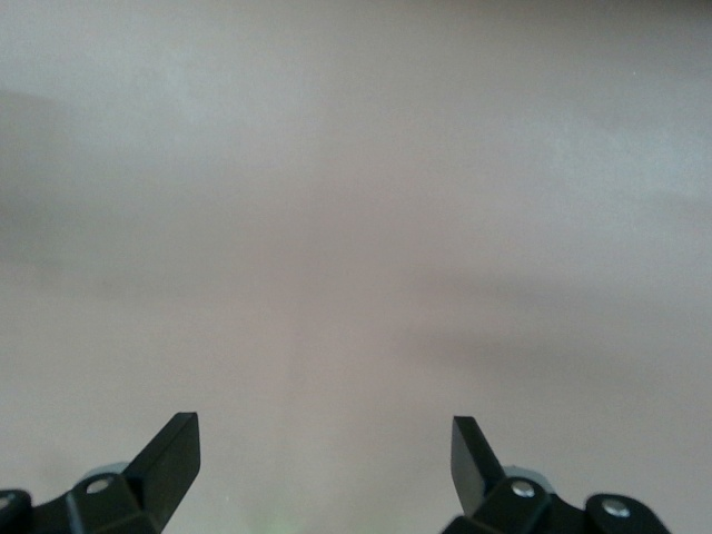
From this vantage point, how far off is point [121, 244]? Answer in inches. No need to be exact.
about 23 inches
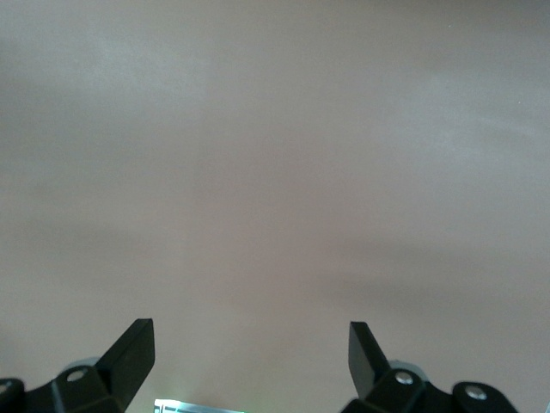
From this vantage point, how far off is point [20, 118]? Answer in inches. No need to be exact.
about 22 inches
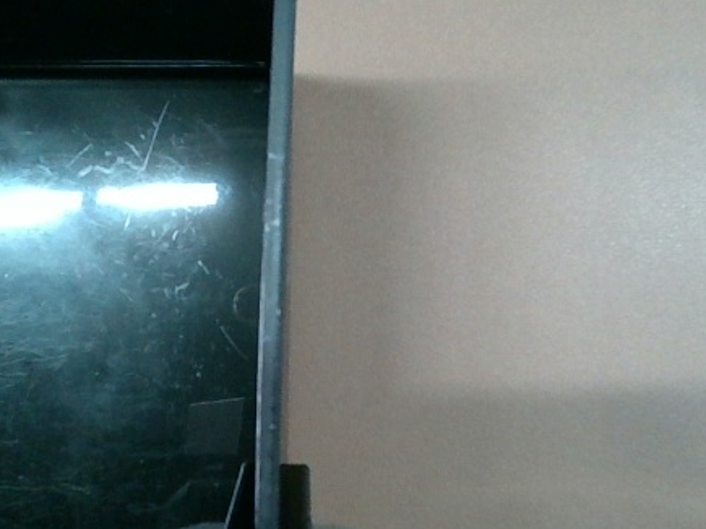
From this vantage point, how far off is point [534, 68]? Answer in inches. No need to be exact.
about 9 inches
